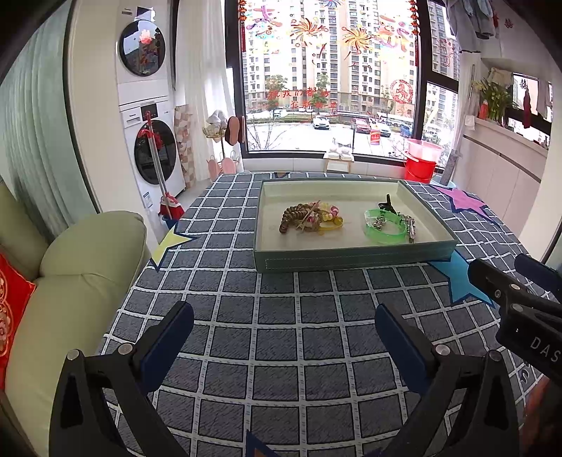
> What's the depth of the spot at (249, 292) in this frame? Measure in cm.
23.4 centimetres
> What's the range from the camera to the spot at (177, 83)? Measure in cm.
145.2 centimetres
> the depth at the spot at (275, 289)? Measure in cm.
23.7 centimetres
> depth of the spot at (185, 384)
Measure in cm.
14.6 centimetres
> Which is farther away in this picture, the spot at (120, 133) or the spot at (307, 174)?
the spot at (120, 133)
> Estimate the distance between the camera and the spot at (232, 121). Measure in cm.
148.6 centimetres
